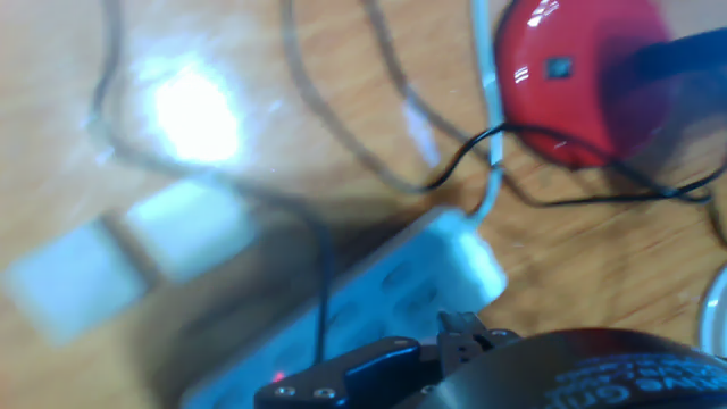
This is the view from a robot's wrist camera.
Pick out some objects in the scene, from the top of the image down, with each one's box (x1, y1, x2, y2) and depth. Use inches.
1. red round lamp base: [495, 0, 676, 168], 13.8 in
2. white cable: [469, 0, 504, 228], 14.0 in
3. black cable: [89, 0, 335, 365], 13.3 in
4. black cable: [282, 0, 727, 208], 13.0 in
5. white power strip: [182, 208, 507, 409], 13.1 in

